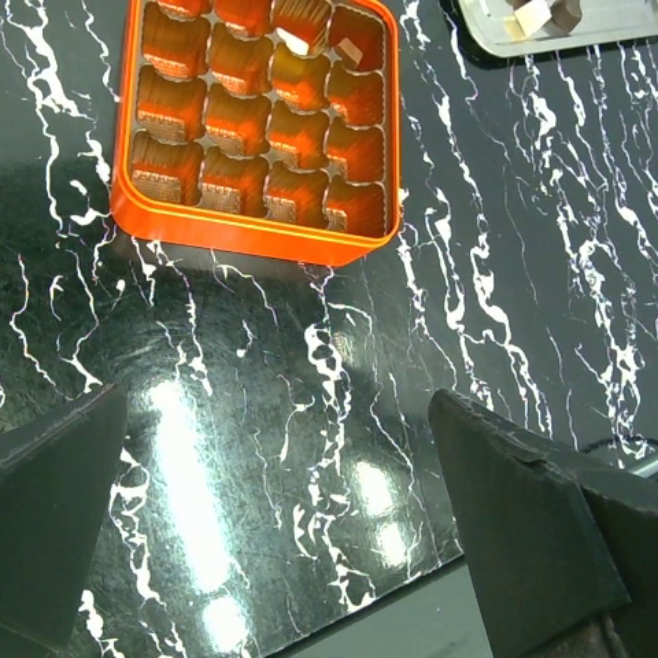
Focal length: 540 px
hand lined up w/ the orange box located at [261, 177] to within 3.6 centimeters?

No

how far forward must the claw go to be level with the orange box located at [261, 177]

22.6 centimeters

